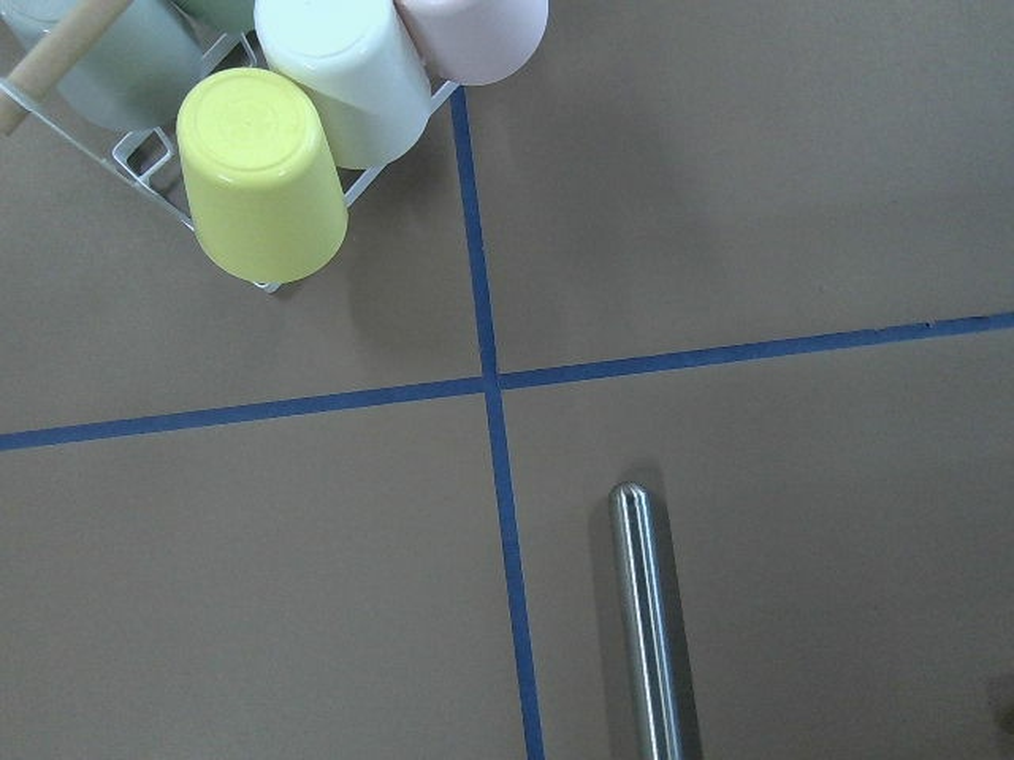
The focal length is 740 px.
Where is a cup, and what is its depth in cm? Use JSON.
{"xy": [270, 212], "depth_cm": 31.6}
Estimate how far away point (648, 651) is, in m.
0.411
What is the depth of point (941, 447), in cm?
43.4
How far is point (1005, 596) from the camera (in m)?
0.425
